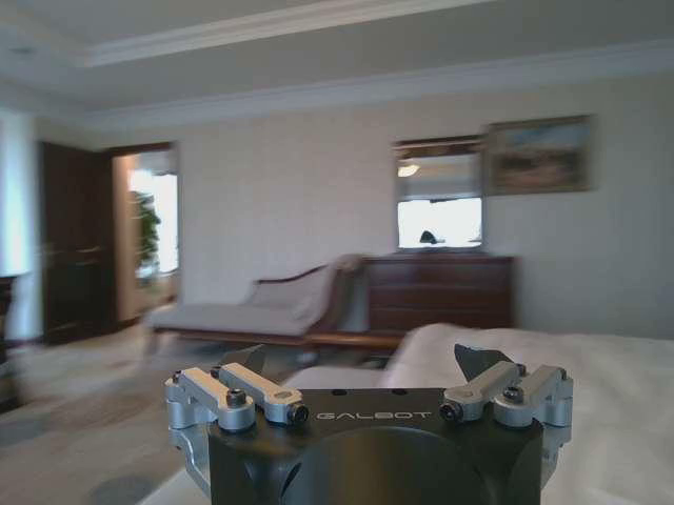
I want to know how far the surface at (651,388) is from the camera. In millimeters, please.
981 millimeters
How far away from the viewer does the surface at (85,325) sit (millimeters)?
4107 millimeters
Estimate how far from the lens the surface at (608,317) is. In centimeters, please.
322.8 centimeters
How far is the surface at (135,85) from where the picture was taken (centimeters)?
362.0 centimeters
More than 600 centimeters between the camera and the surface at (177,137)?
No
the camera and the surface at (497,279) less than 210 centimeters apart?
No
